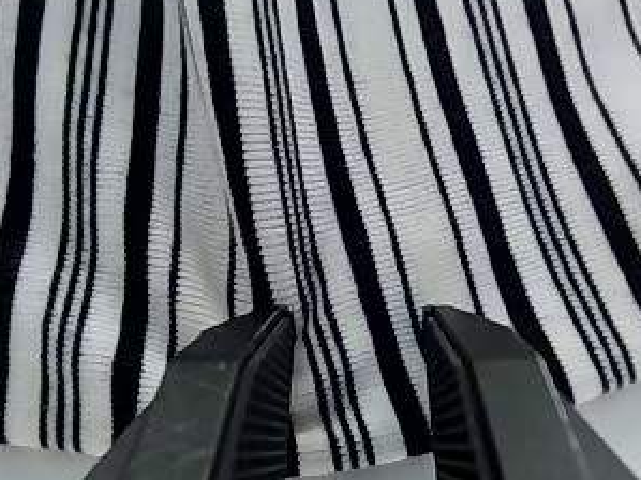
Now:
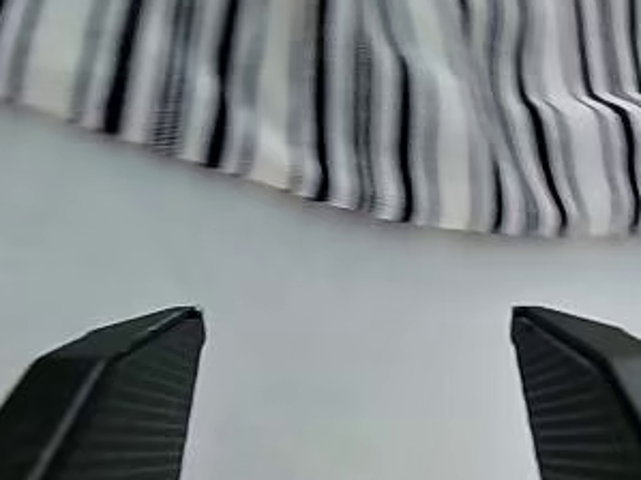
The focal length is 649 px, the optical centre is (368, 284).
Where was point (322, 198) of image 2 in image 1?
moved
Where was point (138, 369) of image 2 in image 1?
on the gripper
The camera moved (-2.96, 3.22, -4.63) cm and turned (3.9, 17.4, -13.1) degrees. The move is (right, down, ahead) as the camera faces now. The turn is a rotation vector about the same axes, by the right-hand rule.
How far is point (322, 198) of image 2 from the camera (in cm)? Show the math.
In image 1: it moved, so can't triangulate
Depth: about 16.0 cm
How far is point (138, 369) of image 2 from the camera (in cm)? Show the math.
In image 1: it moves with the camera, so can't triangulate
Depth: about 7.7 cm
